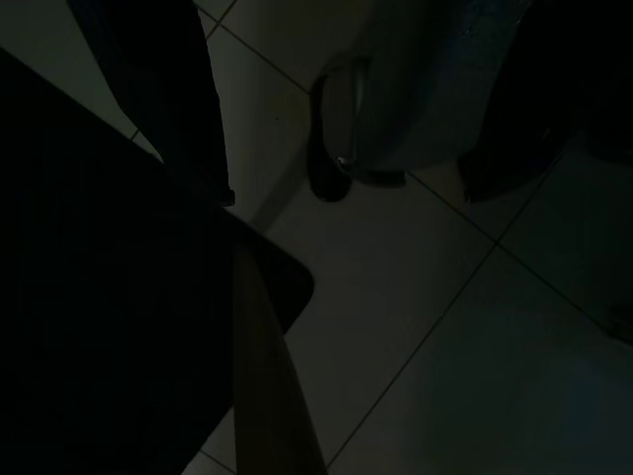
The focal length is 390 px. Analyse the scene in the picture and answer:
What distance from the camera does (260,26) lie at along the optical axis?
1.955 feet

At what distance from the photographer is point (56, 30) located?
59.0 centimetres

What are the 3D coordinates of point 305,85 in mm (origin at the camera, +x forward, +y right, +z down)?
(609, -18, -247)

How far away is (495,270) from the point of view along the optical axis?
0.664m

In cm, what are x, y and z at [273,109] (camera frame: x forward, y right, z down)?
(61.2, -6.8, -21.1)

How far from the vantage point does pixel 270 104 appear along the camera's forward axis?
611 mm

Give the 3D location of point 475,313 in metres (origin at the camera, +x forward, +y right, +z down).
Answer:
(0.669, 0.271, 0.118)

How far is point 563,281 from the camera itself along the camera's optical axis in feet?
2.210

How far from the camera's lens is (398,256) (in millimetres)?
653

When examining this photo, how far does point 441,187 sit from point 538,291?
250mm

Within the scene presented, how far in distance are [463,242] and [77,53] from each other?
0.680m

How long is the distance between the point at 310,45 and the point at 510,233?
44.9cm

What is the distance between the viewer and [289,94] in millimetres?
610

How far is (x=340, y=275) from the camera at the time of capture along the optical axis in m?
0.652

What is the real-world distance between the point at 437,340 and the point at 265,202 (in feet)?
1.226

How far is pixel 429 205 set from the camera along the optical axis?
2.121ft

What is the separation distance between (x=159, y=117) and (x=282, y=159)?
0.555m

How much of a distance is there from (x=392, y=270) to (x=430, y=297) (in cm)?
8.2
